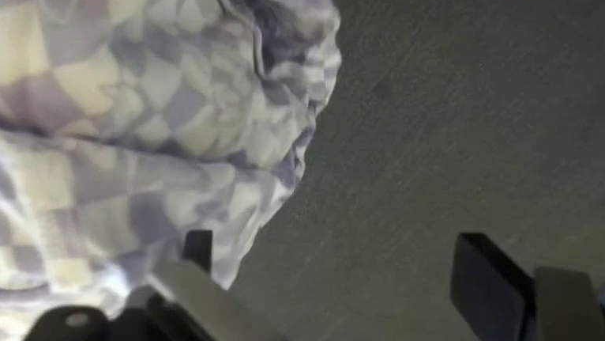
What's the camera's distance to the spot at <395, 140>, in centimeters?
162.0 cm

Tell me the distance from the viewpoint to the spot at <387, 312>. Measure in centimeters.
218.6 cm

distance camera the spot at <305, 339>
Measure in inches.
88.6 in

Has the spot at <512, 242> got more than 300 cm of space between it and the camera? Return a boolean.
false

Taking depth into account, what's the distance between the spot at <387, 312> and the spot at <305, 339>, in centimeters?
33.3 cm

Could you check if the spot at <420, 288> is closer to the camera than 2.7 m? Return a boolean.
true

